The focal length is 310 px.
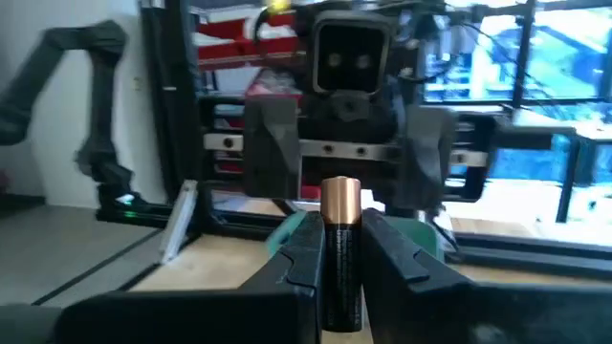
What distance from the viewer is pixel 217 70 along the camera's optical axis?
2296mm

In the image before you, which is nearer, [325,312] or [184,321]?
[184,321]

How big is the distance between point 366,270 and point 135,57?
3.035 meters

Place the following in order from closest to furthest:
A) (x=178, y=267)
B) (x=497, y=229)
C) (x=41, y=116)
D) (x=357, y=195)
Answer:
1. (x=357, y=195)
2. (x=178, y=267)
3. (x=497, y=229)
4. (x=41, y=116)

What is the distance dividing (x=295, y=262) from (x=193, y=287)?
0.426 metres

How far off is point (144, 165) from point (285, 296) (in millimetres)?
3072

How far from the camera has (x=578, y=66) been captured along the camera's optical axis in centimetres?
268.0

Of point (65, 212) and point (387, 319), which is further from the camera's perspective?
point (65, 212)

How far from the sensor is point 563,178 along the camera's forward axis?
2.046 m

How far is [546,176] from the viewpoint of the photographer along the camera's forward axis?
2.595 m

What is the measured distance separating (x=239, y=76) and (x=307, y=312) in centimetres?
278.9

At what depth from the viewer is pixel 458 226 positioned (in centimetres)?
56.0

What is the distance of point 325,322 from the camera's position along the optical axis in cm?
8.7

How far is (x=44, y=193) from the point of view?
9.438 feet

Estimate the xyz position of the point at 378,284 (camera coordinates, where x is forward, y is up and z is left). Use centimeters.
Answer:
(7.2, -2.6, -1.5)

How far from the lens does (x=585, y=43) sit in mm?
2628

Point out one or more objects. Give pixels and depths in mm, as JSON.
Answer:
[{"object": "battery", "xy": [341, 250], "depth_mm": 91}]

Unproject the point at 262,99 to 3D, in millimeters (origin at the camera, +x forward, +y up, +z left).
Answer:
(164, 38, 26)
